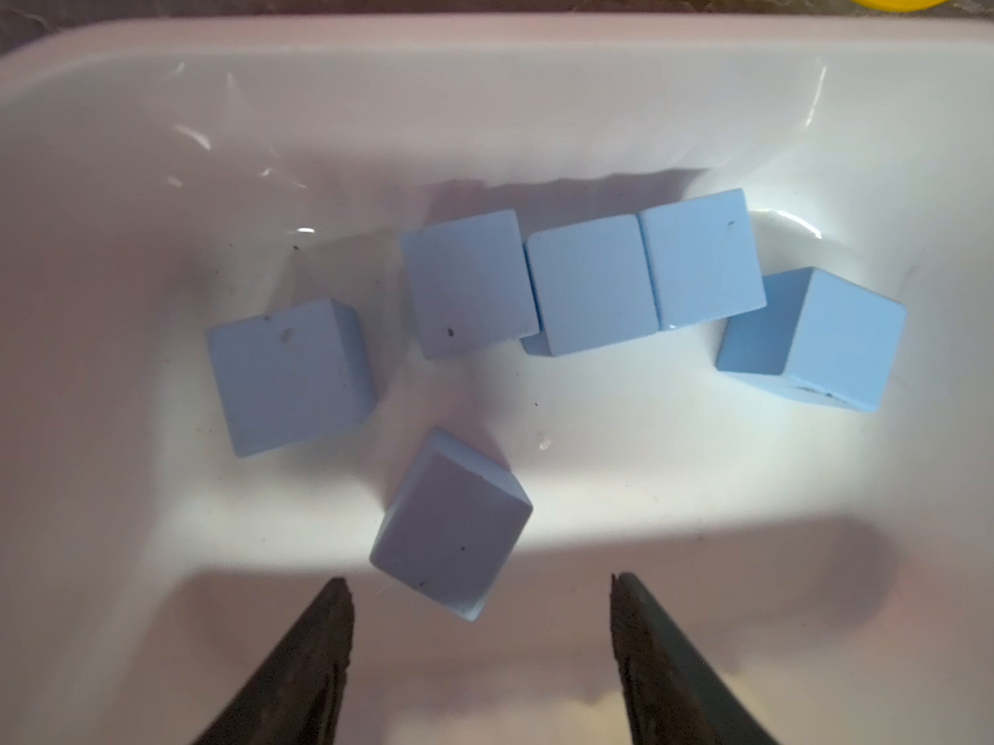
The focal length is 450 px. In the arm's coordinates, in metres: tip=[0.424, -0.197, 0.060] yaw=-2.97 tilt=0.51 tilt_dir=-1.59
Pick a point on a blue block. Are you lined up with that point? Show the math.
Blue block: at (449, 522)
Where the gripper would land: (475, 568)
Offset right in the image ≈ -0.007 m
Offset up in the image ≈ 0.010 m
Image right, in the arm's axes = (cos(yaw), sin(yaw)) = (cos(-2.97), sin(-2.97)) = (-0.985, -0.171)
Image up, in the arm's axes = (-sin(yaw), cos(yaw)) = (0.171, -0.985)
Move = offset right · image right + offset up · image up = -0.007 · (-0.985, -0.171) + 0.010 · (0.171, -0.985) = (0.009, -0.009) m
New position = tip + move = (0.424, -0.197) + (0.009, -0.009) = (0.433, -0.206) m
Distance to move = √(0.009² + (-0.009)²) = 0.013 m
Lined up (within 0.02 m)? 0.013 < 0.02, so yes
